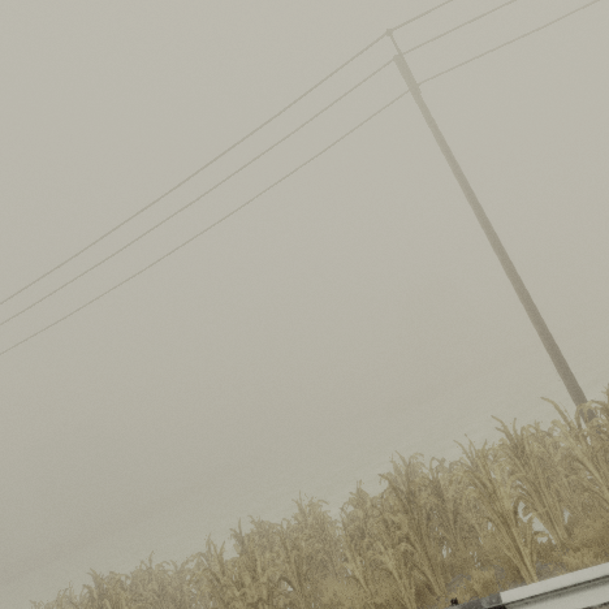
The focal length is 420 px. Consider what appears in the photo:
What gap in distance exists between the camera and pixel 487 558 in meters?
6.74

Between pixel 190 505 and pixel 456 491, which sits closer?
pixel 456 491

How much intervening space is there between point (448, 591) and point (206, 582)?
6508 mm

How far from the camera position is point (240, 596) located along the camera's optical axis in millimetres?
6975

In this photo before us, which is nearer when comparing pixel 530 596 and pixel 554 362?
pixel 530 596

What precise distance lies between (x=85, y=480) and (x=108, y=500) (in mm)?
5688

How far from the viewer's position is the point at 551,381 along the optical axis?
28.0m

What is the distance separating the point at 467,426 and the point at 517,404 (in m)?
3.53

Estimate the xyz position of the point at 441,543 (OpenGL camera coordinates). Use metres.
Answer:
(2.64, -4.53, -7.74)

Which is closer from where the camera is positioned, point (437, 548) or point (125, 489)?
point (437, 548)

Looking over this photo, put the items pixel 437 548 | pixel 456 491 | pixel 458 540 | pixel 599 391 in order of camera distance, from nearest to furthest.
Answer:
pixel 437 548, pixel 458 540, pixel 456 491, pixel 599 391

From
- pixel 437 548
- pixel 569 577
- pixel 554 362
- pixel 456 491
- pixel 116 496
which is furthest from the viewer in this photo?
pixel 116 496
